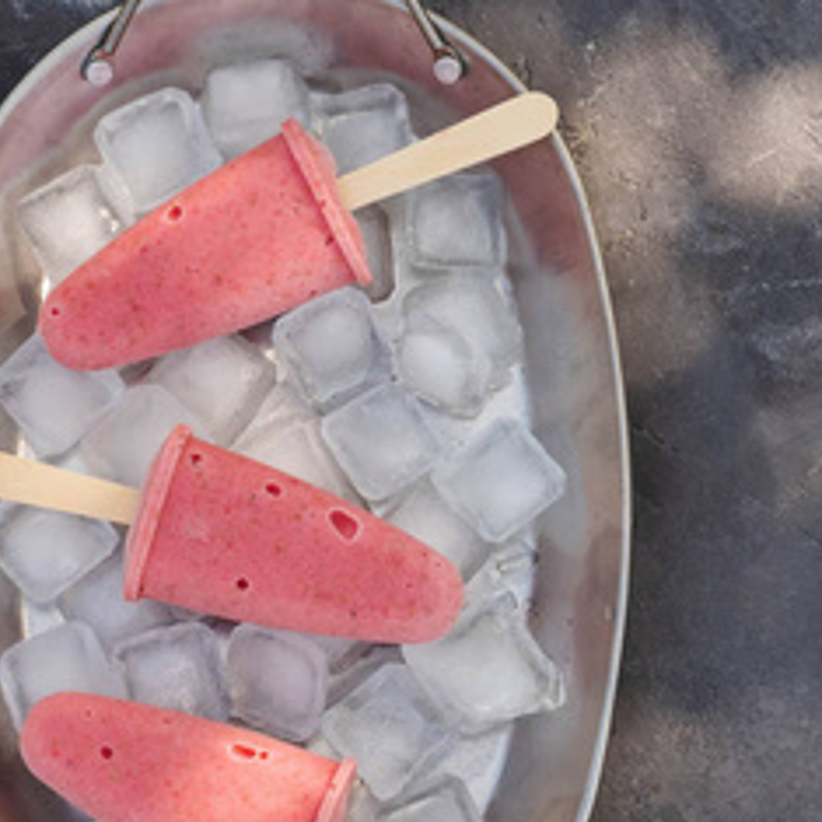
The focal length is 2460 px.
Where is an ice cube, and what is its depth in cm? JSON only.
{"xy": [487, 669], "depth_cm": 64.6}
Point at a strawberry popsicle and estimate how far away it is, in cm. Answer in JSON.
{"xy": [239, 540], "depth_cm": 60.1}
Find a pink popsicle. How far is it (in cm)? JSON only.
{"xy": [194, 792], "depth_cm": 60.3}
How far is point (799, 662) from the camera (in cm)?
69.2
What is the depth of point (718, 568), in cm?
69.1
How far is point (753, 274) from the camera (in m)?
0.693
